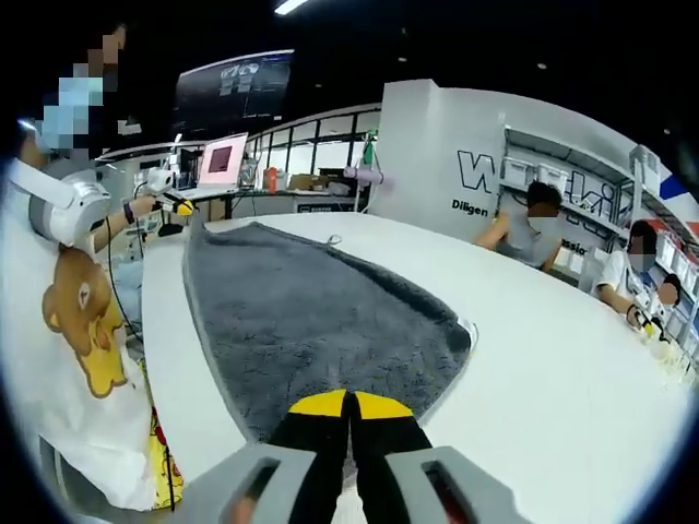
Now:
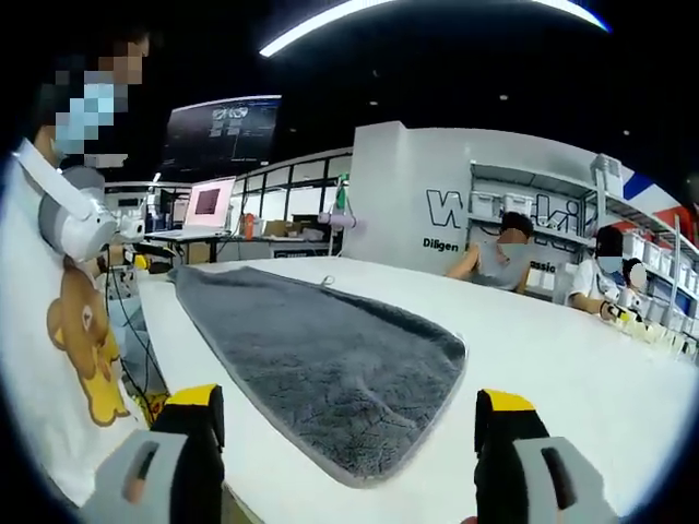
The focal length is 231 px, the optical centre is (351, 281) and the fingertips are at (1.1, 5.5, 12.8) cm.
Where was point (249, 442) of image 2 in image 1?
[203, 427]
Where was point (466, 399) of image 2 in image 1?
[456, 409]
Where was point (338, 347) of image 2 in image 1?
[324, 324]
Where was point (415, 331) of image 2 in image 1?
[419, 309]
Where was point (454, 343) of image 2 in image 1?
[460, 332]
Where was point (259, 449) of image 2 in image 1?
[212, 439]
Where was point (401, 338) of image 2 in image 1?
[400, 318]
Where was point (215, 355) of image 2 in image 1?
[194, 324]
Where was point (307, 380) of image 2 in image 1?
[275, 362]
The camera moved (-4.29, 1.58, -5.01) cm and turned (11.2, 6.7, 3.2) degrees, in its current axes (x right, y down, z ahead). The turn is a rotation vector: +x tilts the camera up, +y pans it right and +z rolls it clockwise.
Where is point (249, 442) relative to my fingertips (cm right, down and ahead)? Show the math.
Same point in image 1: (203, 427)
Lens distortion: too large to triangulate
Depth by eye: about 13.8 cm
Right of the camera: about -8.2 cm
Down from the camera: about 13.0 cm
From the fingertips = (right, down, depth) - fingertips = (-8.2, 13.0, 13.8) - (1.1, 5.5, 12.8) = (-9.3, 7.5, 1.0) cm
Would closing now pinch that exact spot? no
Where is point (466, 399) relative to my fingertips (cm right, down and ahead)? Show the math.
Same point in image 1: (456, 409)
Lens distortion: significant, but it mostly cancels in the depth
With the camera's turn undone = (456, 409) rotated by (-11.2, -6.7, -3.2) degrees = (445, 461)
Shift in y = 461 - 399 = 62 px
Pixels from centre = 461 - 281 = 180 px
Depth = (focal length * move down - pixels from centre * move ahead) / shift = (231 * 1.58 - 180 * (-5.01)) / 62 = (364.98 - (-901.8)) / 62 = 1266.78 / 62 = 20.4 cm
Right of the camera: about 12.5 cm
Down from the camera: about 12.8 cm
From the fingertips = (right, down, depth) - fingertips = (12.5, 12.8, 20.4) - (1.1, 5.5, 12.8) = (11.4, 7.3, 7.6) cm
Would closing now pinch that exact spot? no
